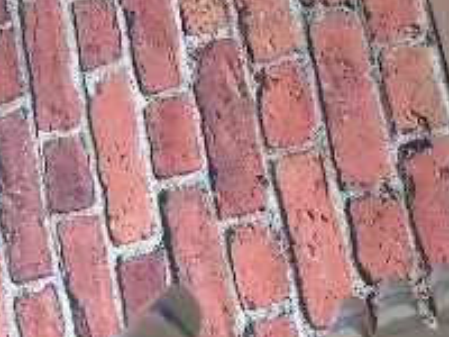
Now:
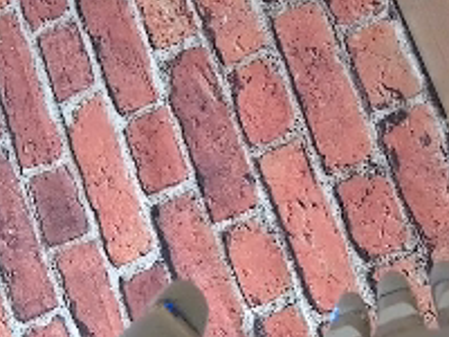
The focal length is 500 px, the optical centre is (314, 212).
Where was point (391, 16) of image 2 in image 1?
[429, 42]
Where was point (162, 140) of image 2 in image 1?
[181, 126]
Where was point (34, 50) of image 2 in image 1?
[67, 15]
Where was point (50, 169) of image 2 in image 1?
[65, 136]
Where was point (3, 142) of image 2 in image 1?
[24, 102]
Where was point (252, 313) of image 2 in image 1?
[245, 316]
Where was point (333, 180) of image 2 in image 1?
[346, 197]
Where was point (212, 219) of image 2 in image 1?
[219, 214]
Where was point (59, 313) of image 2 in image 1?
[53, 282]
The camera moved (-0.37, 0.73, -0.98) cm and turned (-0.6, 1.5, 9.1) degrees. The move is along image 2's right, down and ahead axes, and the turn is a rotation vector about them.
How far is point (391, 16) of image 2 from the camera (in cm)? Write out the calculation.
In image 1: (429, 42)
Lens distortion: small, but non-square pixels can throw off triangulation
Depth ≈ 54.6 cm
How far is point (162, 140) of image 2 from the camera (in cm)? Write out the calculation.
In image 1: (181, 126)
Lens distortion: small, but non-square pixels can throw off triangulation
Depth ≈ 57.4 cm
